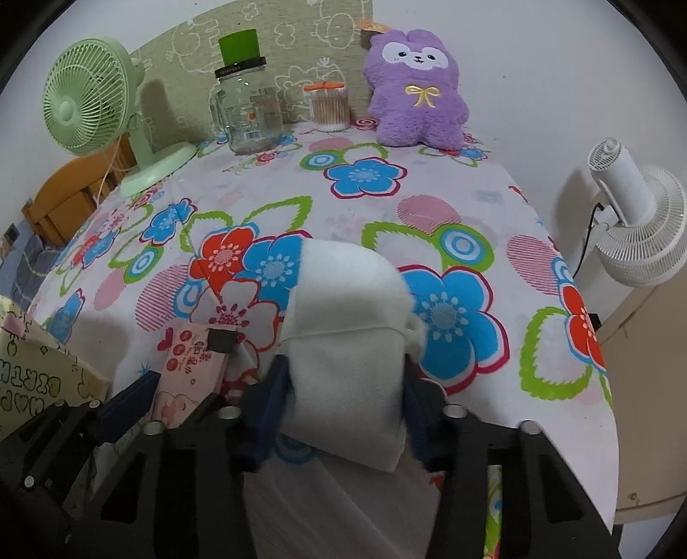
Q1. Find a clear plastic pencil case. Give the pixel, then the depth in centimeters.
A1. This image doesn't seem to have a clear plastic pencil case in it.

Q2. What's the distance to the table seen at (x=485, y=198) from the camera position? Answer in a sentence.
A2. The camera sees the table seen at (x=485, y=198) at a depth of 21.6 centimetres.

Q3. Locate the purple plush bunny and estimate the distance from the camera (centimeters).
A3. (x=415, y=88), 24.3 centimetres

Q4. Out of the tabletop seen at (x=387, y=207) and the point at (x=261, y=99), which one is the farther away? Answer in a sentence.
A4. Between the tabletop seen at (x=387, y=207) and the point at (x=261, y=99), the one lying at greater depth is the point at (x=261, y=99).

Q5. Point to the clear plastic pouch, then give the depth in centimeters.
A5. I can't tell, because I don't see any clear plastic pouch.

